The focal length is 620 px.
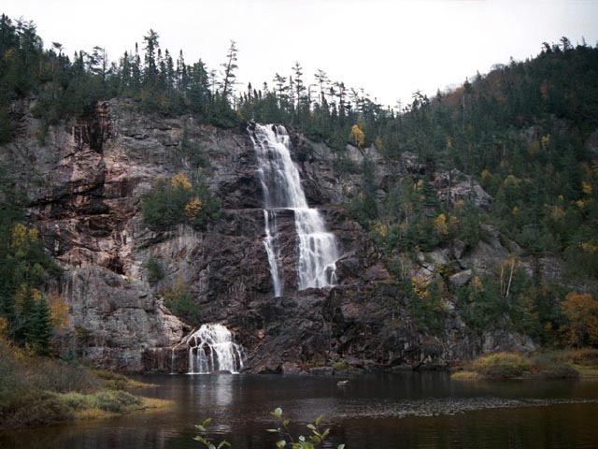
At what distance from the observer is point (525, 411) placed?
135ft

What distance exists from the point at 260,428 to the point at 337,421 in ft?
17.1

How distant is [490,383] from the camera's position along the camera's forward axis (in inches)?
2618

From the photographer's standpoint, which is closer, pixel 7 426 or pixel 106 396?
pixel 7 426

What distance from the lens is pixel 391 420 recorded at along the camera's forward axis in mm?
38094

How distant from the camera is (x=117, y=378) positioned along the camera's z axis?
61.2 m

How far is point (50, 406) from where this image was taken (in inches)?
1484

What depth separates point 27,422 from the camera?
3584 cm

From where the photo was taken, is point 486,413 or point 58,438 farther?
point 486,413

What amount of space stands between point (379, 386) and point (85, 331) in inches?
1539

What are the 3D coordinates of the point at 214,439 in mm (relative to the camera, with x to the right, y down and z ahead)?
(-4338, 11002, 32000)

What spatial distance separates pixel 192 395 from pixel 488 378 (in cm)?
3630

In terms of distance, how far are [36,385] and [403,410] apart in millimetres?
24289

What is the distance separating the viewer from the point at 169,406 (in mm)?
45438

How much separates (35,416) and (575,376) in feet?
198

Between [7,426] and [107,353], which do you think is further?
[107,353]

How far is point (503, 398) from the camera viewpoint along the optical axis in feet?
161

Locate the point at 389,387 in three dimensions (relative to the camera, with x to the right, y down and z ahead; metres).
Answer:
(8.60, 15.55, 59.47)

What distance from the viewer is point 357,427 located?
35.3m

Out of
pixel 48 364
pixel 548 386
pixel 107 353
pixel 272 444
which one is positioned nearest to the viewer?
pixel 272 444

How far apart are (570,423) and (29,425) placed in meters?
30.9

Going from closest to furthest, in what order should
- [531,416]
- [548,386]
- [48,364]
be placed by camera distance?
1. [531,416]
2. [48,364]
3. [548,386]

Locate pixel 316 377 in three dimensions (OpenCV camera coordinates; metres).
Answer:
(2.05, 18.16, 74.12)
